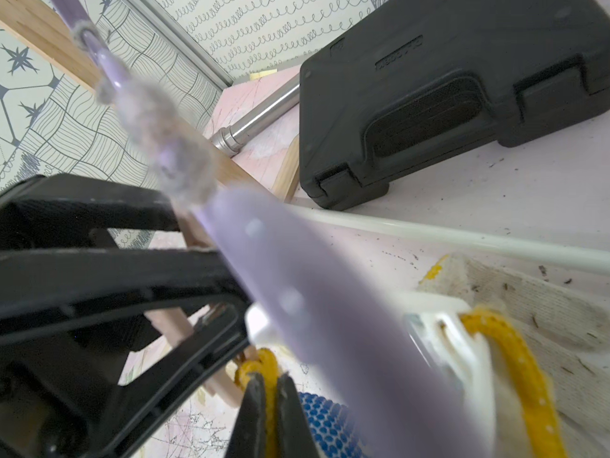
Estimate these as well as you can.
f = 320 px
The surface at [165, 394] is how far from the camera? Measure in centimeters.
~7.9 centimeters

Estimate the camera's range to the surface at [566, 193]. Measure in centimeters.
~24.2 centimeters

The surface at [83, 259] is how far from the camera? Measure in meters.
~0.064 meters

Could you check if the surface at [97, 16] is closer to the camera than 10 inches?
no

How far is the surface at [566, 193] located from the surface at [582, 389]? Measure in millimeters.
~117 millimeters

